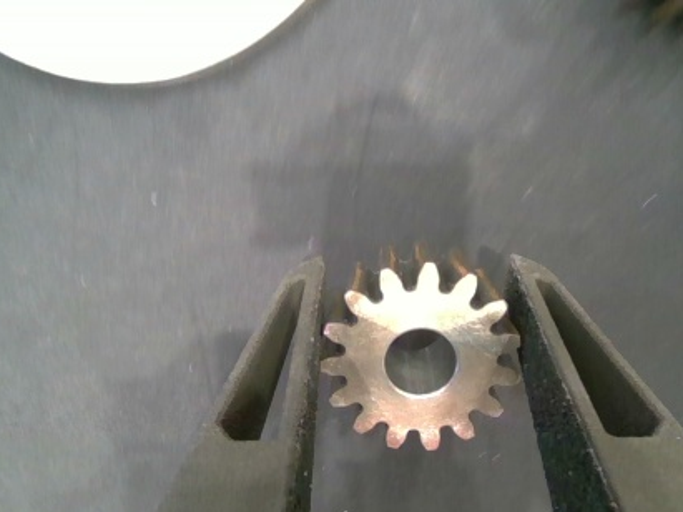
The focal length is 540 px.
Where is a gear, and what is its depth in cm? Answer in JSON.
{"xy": [432, 315], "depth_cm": 10.6}
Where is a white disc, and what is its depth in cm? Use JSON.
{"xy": [88, 40], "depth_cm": 13.7}
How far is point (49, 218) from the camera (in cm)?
15.6
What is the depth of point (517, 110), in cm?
14.5
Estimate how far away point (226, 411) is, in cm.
8.0
